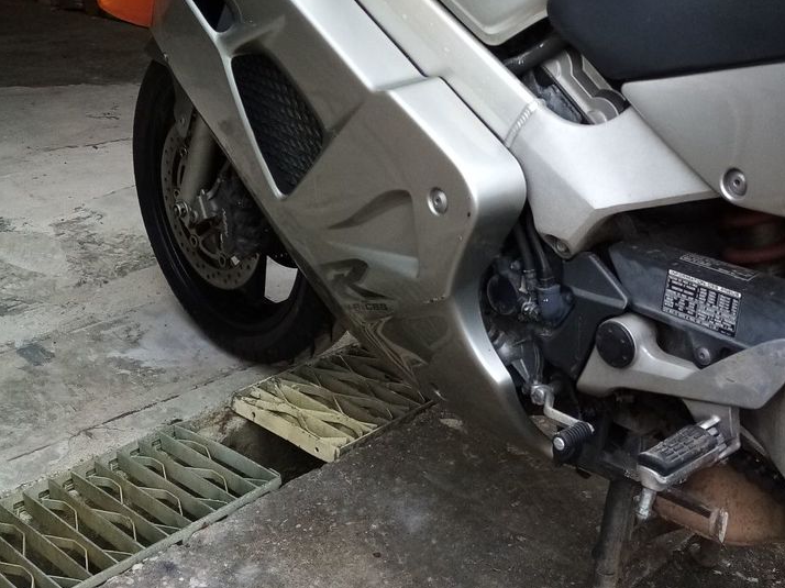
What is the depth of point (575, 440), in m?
1.112
